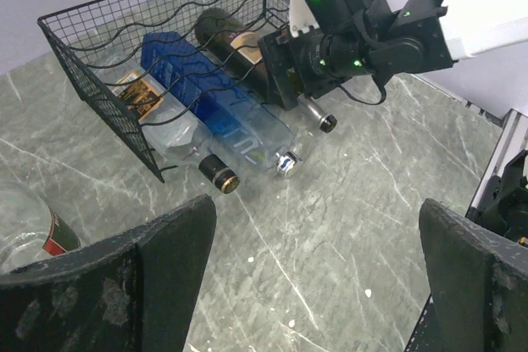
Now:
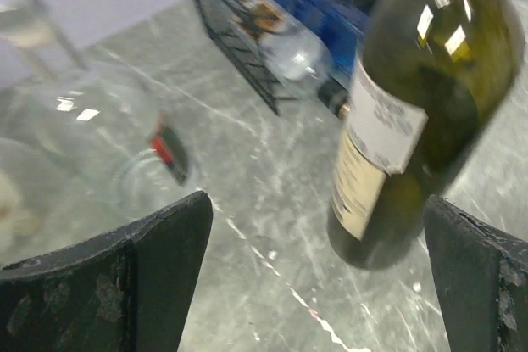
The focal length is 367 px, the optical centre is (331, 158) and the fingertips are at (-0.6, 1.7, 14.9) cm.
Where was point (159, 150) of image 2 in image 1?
[51, 248]
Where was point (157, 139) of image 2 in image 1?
[50, 240]
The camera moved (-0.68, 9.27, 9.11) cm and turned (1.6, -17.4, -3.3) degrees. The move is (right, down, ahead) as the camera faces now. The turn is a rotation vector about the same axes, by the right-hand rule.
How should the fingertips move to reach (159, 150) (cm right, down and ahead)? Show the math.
In image 1: (51, 248)
Lens distortion: small
Without the rotation = (51, 248) rotated by (-1.6, 17.4, 3.3) degrees = (193, 233)
Parallax in y = 233 - 150 = 83 px
Pixels from centre = 233 - 158 = 75 px
Depth = (focal length * move down - pixels from centre * move ahead) / parallax = (367 * 9.27 - 75 * 9.11) / 83 = (3402.09 - 683.25) / 83 = 2718.84 / 83 = 32.8 cm
Right of the camera = (x - centre x) * depth / focal length = (159 - 331) * 32.8 / 367 = -15.4 cm
Down from the camera = (y - centre y) * depth / focal length = (150 - 158) * 32.8 / 367 = -0.7 cm
Offset = (right, down, depth) - fingertips = (-15.4, -0.7, 32.8) - (-0.6, 1.7, 14.9) = (-14.8, -2.4, 17.9) cm
Would the fingertips close on that exact spot? no
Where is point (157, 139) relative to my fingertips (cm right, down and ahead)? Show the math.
In image 1: (50, 240)
Lens distortion: small
Without the rotation = (50, 240) rotated by (-1.6, 17.4, 3.3) degrees = (193, 226)
Parallax in y = 226 - 139 = 87 px
Pixels from centre = 226 - 158 = 68 px
Depth = (focal length * move down - pixels from centre * move ahead) / parallax = (367 * 9.27 - 68 * 9.11) / 87 = (3402.09 - 619.48) / 87 = 2782.61 / 87 = 32.0 cm
Right of the camera = (x - centre x) * depth / focal length = (157 - 331) * 32.0 / 367 = -15.2 cm
Down from the camera = (y - centre y) * depth / focal length = (139 - 158) * 32.0 / 367 = -1.7 cm
Offset = (right, down, depth) - fingertips = (-15.2, -1.7, 32.0) - (-0.6, 1.7, 14.9) = (-14.6, -3.4, 17.1) cm
Would the fingertips close on that exact spot? no
